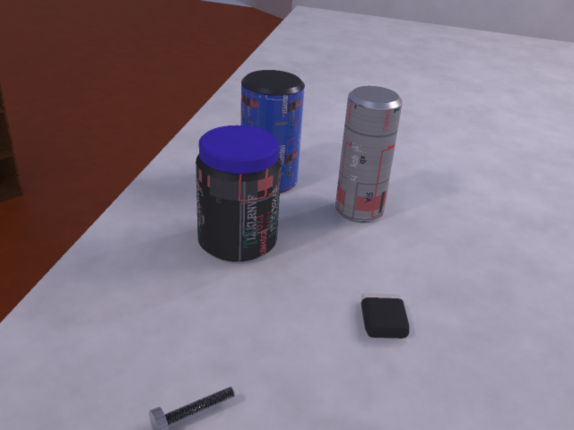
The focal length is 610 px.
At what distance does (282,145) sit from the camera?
640mm

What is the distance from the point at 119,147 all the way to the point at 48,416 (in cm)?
242.1

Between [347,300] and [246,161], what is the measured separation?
0.149 metres

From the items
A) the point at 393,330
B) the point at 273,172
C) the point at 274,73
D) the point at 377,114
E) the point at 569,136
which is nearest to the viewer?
the point at 393,330

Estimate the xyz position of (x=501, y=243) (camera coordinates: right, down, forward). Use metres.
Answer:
(0.223, 0.029, 0.618)

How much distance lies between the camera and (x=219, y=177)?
20.32 inches

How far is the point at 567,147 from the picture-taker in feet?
2.728

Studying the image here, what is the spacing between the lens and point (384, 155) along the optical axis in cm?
59.2

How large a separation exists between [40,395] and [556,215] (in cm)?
54.8

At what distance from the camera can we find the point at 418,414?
1.400 ft

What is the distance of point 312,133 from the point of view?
815mm

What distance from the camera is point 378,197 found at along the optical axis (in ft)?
2.032

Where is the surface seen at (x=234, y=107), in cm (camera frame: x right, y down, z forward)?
(-7.5, -15.3, 87.2)

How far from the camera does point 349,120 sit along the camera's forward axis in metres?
0.586

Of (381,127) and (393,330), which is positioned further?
(381,127)

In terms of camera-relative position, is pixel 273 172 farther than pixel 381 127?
No

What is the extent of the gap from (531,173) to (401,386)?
1.389 feet
